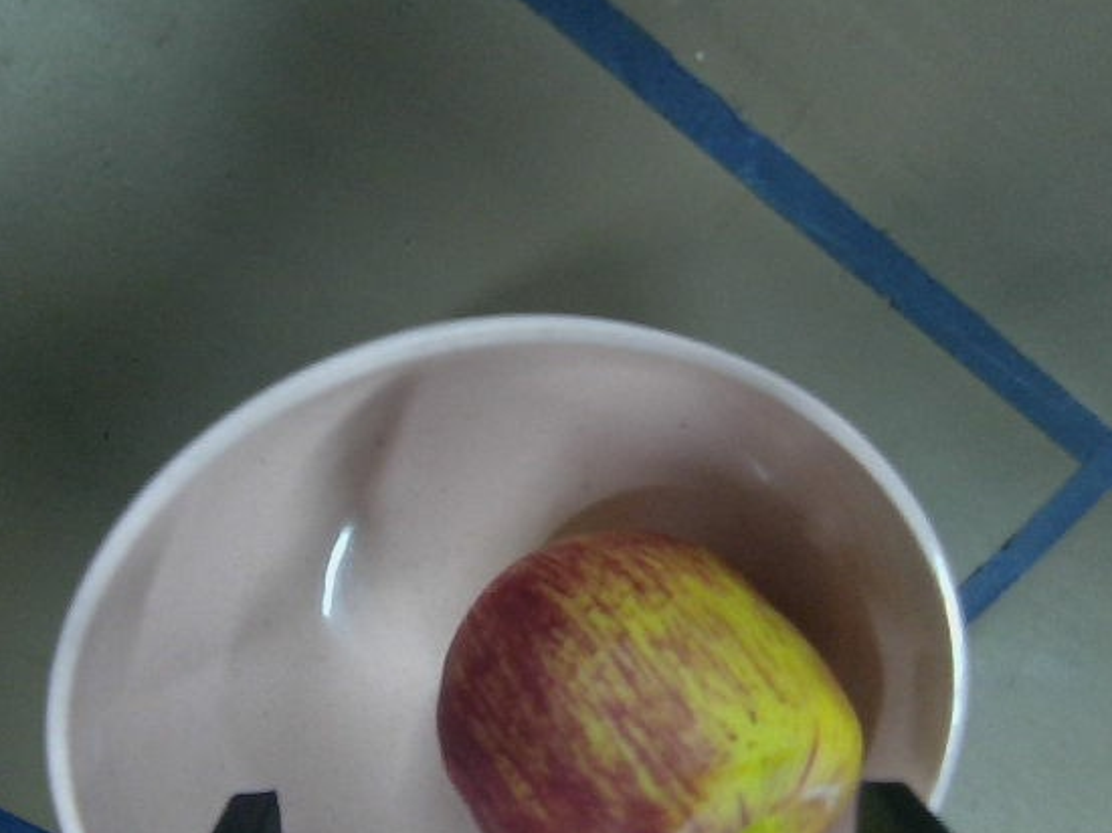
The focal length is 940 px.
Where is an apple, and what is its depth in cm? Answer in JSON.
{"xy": [645, 732], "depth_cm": 15.4}
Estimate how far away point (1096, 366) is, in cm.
20.9
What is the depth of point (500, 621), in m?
0.167
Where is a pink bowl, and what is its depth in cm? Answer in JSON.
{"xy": [239, 652], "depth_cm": 19.9}
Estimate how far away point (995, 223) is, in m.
0.197
